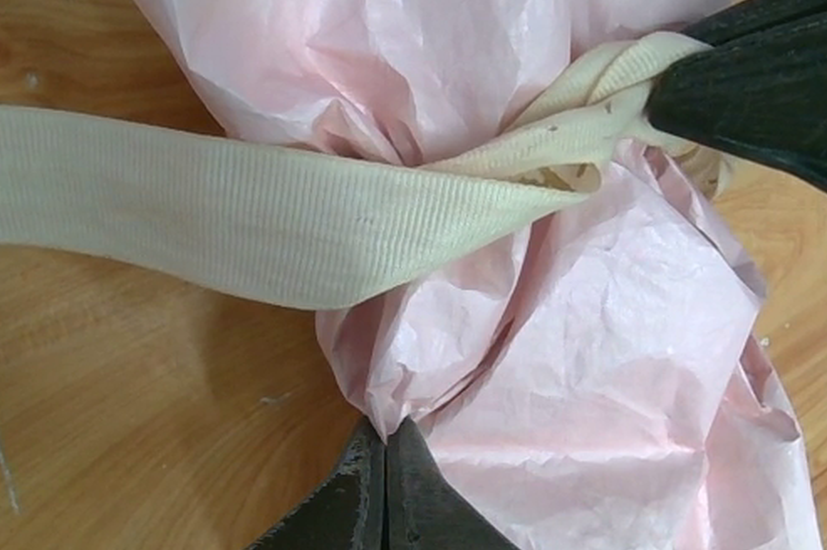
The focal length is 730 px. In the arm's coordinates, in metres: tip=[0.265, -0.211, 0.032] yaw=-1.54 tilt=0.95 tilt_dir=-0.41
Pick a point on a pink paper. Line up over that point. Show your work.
Pink paper: pixel (566, 354)
Going straight down, the gripper lands at: (333, 416)
Error right in the image ~ 0.024 m
Error up in the image ~ 0.017 m
Image right, in the arm's axes = (cos(yaw), sin(yaw)) = (cos(-1.54), sin(-1.54)) = (0.031, -1.000)
Image up, in the arm's axes = (-sin(yaw), cos(yaw)) = (1.000, 0.031)
Move = error right * image right + error up * image up = 0.024 * (0.031, -1.000) + 0.017 * (1.000, 0.031) = (0.018, -0.023) m
New position = tip + move = (0.265, -0.211) + (0.018, -0.023) = (0.283, -0.234) m
Length of the move = sqrt(0.018**2 + (-0.023)**2) = 0.029 m
Lined up already (within 0.02 m)? 0.029 >= 0.02, so no
